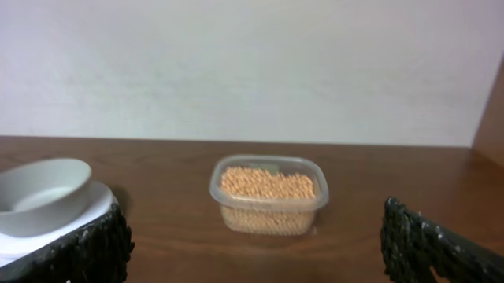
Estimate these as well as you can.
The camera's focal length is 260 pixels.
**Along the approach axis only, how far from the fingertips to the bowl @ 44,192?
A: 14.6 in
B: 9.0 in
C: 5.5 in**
B

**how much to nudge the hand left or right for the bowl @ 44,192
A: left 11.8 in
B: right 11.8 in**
A

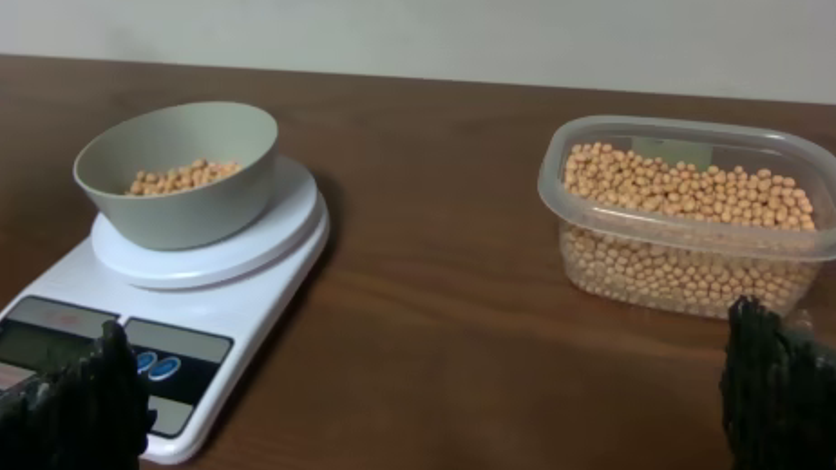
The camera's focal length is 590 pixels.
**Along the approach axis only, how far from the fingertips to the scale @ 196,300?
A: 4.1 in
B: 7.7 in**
B

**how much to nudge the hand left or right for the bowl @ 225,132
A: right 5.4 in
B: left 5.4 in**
B

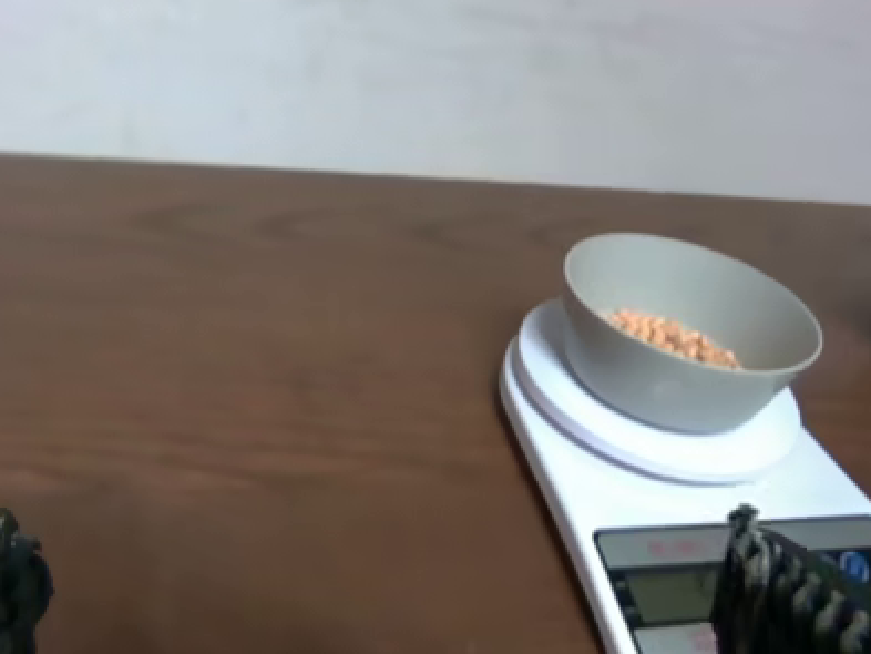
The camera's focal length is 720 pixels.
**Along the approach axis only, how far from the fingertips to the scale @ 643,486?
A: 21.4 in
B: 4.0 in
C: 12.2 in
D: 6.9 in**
D

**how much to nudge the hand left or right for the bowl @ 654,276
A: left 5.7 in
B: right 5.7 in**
B

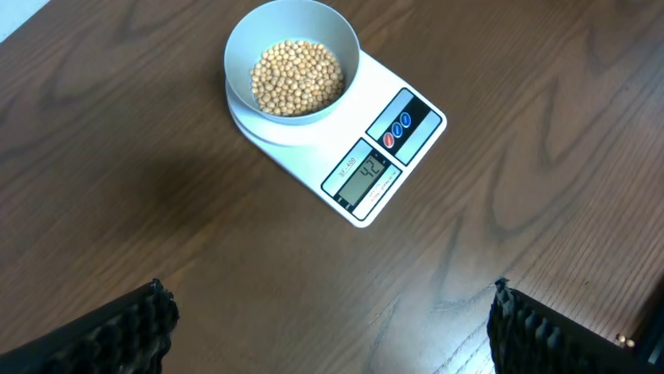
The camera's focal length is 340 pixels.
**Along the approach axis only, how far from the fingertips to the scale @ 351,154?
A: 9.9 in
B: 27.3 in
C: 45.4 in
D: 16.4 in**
A

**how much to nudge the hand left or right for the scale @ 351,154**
right 0.7 in

